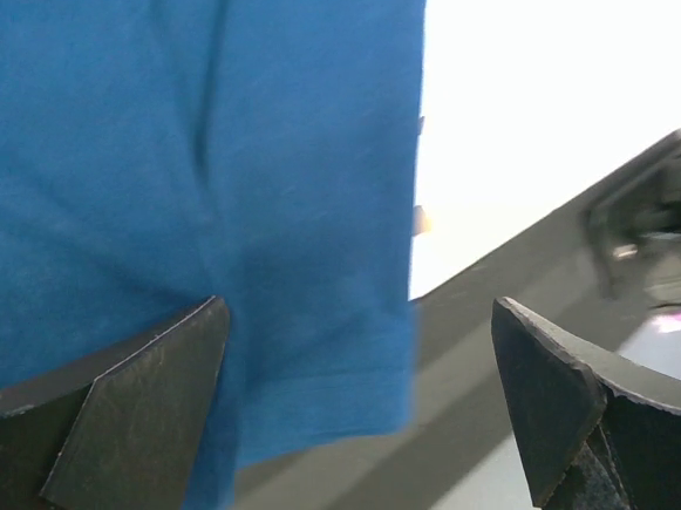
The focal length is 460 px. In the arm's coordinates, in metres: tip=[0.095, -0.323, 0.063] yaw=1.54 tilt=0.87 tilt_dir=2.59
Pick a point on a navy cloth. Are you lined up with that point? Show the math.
Navy cloth: at (209, 104)
Where the gripper would land if lowered vertically: (298, 278)
Offset right in the picture ≈ -0.034 m
Offset up in the picture ≈ 0.068 m
Picture right, in the arm's axes = (cos(yaw), sin(yaw)) = (cos(1.54), sin(1.54)) = (0.031, 1.000)
Picture up, in the arm's axes = (-sin(yaw), cos(yaw)) = (-1.000, 0.031)
Move = offset right · picture right + offset up · picture up = -0.034 · (0.031, 1.000) + 0.068 · (-1.000, 0.031) = (-0.069, -0.032) m
New position = tip + move = (0.095, -0.323) + (-0.069, -0.032) = (0.026, -0.355) m
Length of the move = √((-0.069)² + (-0.032)²) = 0.076 m
Lined up (within 0.02 m)? 0.076 ≥ 0.02, so no
